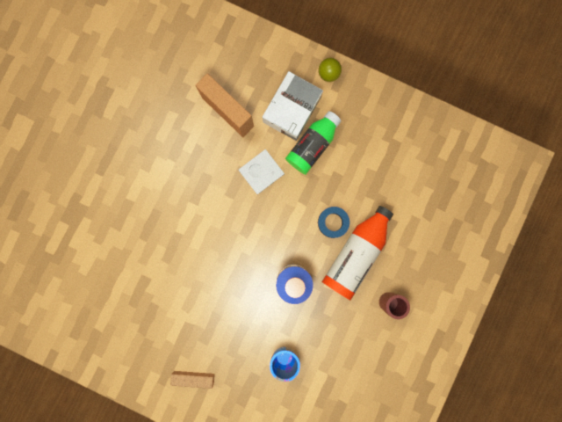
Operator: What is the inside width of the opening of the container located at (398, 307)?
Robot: Around 0.030 m
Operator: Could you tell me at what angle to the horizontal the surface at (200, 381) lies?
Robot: Around 0 deg
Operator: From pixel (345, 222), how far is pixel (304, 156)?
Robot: Around 0.139 m
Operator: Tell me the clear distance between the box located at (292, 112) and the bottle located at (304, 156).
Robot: Around 0.006 m
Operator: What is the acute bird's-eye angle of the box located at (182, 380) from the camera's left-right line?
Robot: Around 4 deg
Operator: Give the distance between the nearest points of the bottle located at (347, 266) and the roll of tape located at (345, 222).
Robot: Around 0.010 m
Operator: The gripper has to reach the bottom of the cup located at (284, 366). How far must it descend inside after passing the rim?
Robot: Around 0.064 m
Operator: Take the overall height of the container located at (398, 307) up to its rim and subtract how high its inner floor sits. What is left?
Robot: Around 0.062 m
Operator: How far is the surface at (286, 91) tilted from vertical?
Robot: Around 90 deg
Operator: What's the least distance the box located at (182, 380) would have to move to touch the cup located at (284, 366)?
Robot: Around 0.105 m
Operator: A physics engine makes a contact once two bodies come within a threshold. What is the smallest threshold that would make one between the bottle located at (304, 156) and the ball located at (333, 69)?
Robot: Around 0.057 m
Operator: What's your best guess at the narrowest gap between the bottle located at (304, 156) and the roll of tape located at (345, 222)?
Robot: Around 0.071 m
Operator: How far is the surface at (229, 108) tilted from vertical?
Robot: Around 89 deg
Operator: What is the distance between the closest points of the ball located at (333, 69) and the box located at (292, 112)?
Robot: Around 0.024 m
